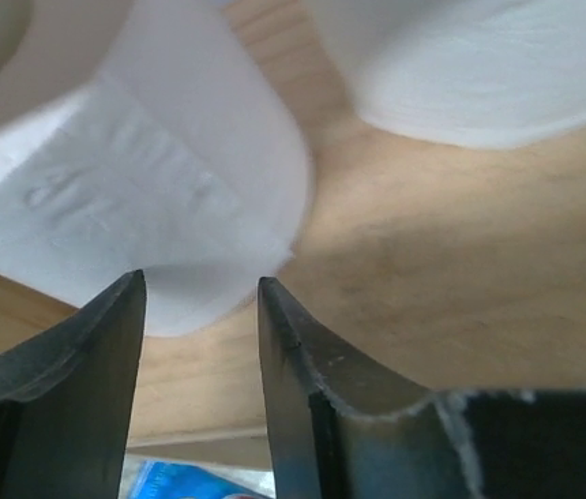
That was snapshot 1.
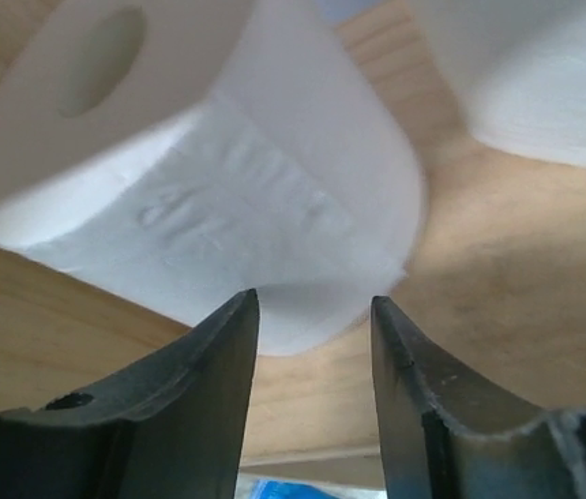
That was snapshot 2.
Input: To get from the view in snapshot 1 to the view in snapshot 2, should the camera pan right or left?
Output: left
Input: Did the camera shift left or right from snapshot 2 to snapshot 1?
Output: right
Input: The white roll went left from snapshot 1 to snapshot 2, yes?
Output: no
